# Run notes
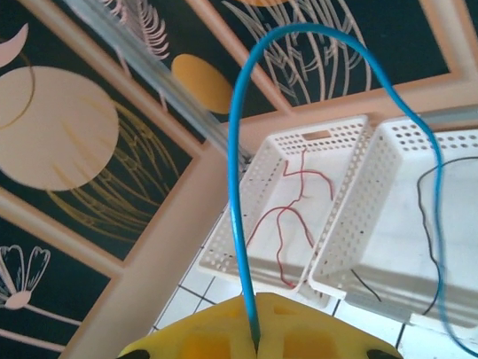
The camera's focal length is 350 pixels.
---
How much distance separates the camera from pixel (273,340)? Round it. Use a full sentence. From the look of it, pixel (273,340) is 7 cm from the camera.
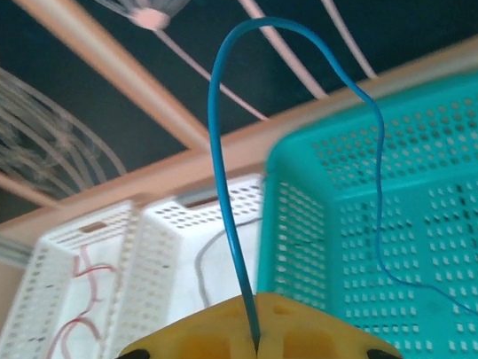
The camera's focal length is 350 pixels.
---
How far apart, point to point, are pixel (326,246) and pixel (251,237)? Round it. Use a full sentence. The vector from pixel (326,246) to pixel (251,237) has a length of 12 cm.
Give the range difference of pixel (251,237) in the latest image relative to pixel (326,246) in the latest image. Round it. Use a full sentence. Pixel (251,237) in the latest image is farther from the camera than pixel (326,246) in the latest image by 8 cm.
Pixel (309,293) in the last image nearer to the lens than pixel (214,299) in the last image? yes
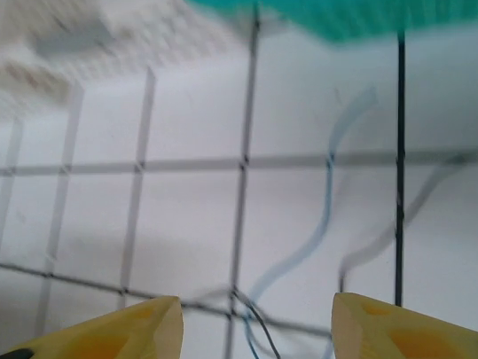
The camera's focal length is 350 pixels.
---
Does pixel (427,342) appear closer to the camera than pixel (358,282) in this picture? yes
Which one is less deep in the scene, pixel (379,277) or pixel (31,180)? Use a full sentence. Of pixel (379,277) and pixel (31,180), the lower depth value goes to pixel (379,277).
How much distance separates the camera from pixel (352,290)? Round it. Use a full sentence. Pixel (352,290) is at a depth of 19 cm.
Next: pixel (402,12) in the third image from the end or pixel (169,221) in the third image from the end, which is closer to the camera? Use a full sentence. Between pixel (402,12) in the third image from the end and pixel (169,221) in the third image from the end, the one that comes first in depth is pixel (402,12) in the third image from the end.
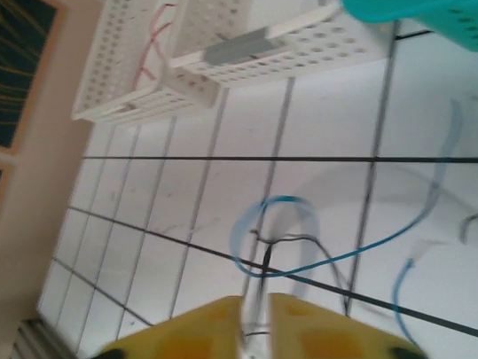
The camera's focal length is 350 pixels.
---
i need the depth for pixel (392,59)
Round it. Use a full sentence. From the look of it, pixel (392,59) is 27 cm from the camera.
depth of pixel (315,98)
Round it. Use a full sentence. The photo places pixel (315,98) at a depth of 32 cm.
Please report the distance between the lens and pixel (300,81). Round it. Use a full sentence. From where the picture was taken, pixel (300,81) is about 33 cm away.
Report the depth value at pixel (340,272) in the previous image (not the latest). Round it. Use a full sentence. The scene depth at pixel (340,272) in the previous image (not the latest) is 20 cm.
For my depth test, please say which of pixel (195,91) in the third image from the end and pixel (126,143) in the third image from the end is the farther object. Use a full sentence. Checking pixel (195,91) in the third image from the end against pixel (126,143) in the third image from the end, the farther from the camera turns out to be pixel (126,143) in the third image from the end.
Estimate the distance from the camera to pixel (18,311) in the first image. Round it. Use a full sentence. The range from the camera to pixel (18,311) in the first image is 68 cm.
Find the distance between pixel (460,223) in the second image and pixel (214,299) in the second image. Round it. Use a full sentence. Measured in 3D, the distance from pixel (460,223) in the second image to pixel (214,299) in the second image is 30 cm.
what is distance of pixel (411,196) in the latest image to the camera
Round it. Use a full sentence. Measured from the camera, pixel (411,196) in the latest image is 23 cm away.
